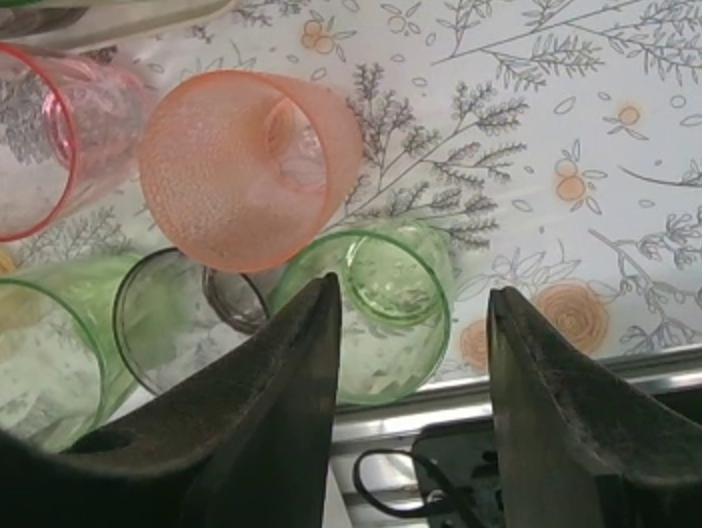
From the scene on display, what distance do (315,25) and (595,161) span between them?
0.486ft

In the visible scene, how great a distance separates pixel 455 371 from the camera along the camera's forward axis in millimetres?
402

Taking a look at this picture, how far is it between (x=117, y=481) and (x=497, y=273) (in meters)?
0.346

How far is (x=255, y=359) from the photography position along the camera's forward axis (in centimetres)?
10.5

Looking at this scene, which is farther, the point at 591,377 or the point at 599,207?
the point at 599,207

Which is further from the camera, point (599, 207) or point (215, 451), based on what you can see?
point (599, 207)

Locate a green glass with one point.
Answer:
(399, 303)

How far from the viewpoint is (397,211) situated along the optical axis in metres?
0.387

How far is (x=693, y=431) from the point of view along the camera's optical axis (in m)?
0.079

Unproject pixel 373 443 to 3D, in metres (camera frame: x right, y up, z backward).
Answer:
(0.013, -0.094, -0.425)

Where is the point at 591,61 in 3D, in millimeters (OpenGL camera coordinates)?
(109, 92, -344)

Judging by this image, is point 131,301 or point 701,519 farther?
point 131,301

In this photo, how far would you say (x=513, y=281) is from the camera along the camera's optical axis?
381 mm

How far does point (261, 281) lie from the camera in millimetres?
346

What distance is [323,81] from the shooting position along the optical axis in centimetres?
38.0

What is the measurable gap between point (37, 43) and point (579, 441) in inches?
15.91

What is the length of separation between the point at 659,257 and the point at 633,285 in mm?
18

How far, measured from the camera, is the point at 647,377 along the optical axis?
0.376 meters
